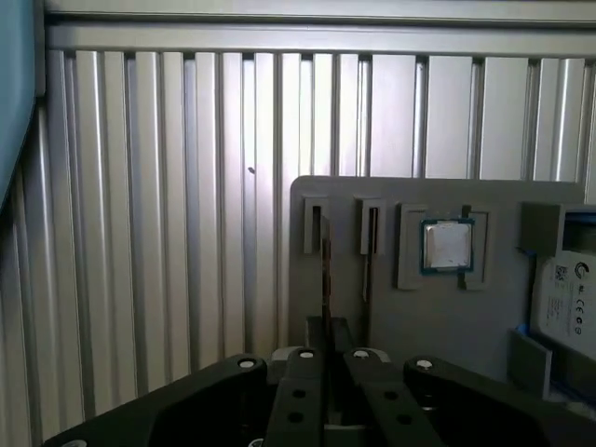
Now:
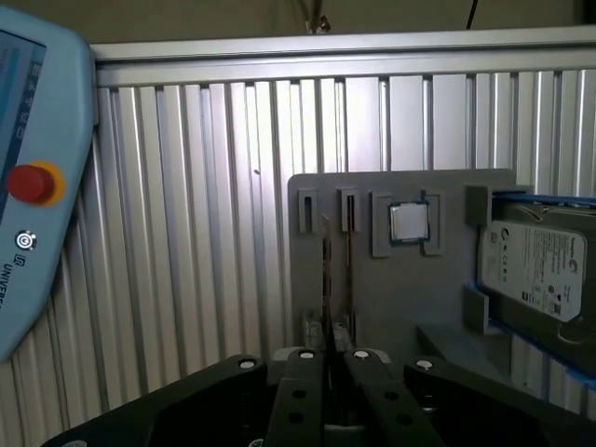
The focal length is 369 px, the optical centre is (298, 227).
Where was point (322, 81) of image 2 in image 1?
[342, 57]
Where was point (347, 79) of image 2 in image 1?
[375, 56]
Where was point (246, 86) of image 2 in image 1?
[243, 58]
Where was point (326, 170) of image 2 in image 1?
[341, 173]
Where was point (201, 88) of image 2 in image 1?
[185, 58]
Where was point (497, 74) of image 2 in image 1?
[568, 61]
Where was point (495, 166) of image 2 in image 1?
[558, 179]
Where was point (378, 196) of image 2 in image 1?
[409, 210]
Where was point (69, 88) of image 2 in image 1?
[1, 39]
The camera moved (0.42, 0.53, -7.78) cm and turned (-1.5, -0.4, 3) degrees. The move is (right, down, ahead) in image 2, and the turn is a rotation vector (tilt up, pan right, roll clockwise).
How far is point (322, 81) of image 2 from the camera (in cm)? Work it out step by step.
In image 1: (342, 57)
Lens distortion: small
With the camera's turn undone = (342, 57) rotated by (1.5, 0.4, -3) degrees = (336, 43)
Disparity in y = 43 - 81 = -38 px
Pixels from centre = 43 - 227 = -184 px
Depth = (focal length · move down - pixels from centre · move ahead) / disparity = (369 · 0.53 - (-184) · (-7.78)) / (-38) = (195.57 - 1431.52) / (-38) = -1235.95 / (-38) = 32.5 cm
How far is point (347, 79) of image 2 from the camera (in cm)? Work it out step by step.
In image 1: (375, 56)
Lens distortion: small
With the camera's turn undone = (375, 56) rotated by (1.5, 0.4, -3) degrees = (369, 40)
Disparity in y = 40 - 79 = -39 px
Pixels from centre = 40 - 227 = -187 px
Depth = (focal length · move down - pixels from centre · move ahead) / disparity = (369 · 0.53 - (-187) · (-7.78)) / (-39) = (195.57 - 1454.86) / (-39) = -1259.29 / (-39) = 32.3 cm
